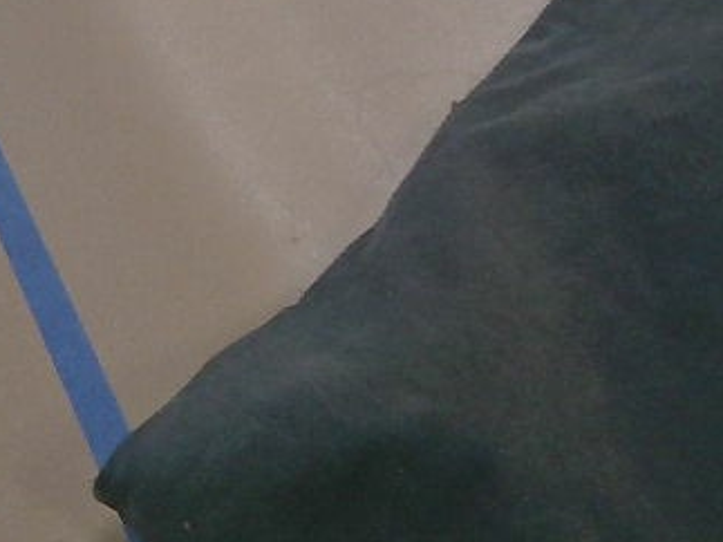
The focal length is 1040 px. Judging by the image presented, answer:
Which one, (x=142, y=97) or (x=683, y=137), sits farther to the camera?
(x=142, y=97)

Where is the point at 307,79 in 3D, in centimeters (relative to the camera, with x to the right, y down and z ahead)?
(-1.6, -5.5, 30.0)

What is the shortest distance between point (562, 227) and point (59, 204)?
0.444ft

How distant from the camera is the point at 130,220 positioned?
0.281 m

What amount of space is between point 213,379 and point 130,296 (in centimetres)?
3.7

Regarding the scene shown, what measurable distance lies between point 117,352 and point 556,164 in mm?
123

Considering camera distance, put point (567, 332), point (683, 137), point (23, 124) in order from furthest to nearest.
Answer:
1. point (23, 124)
2. point (683, 137)
3. point (567, 332)

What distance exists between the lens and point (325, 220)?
276mm

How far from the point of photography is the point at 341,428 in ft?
0.758

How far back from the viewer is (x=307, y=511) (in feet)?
0.753

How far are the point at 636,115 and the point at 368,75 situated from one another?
0.253ft

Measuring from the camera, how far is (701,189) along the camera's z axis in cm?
26.6

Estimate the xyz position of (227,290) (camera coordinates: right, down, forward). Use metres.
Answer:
(-0.034, 0.005, 0.268)

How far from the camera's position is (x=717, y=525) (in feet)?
0.744

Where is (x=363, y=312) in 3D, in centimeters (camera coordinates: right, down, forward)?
(0.1, 1.0, 25.1)

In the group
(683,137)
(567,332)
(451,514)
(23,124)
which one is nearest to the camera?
(451,514)

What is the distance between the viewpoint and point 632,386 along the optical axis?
0.244 m

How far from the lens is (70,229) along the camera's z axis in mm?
281

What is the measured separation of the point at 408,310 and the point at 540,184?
52 mm

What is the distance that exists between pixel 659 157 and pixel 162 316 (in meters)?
0.136

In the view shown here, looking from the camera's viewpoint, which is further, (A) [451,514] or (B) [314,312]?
(B) [314,312]

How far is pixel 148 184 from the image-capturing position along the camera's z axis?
0.286 meters

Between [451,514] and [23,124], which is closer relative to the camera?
[451,514]
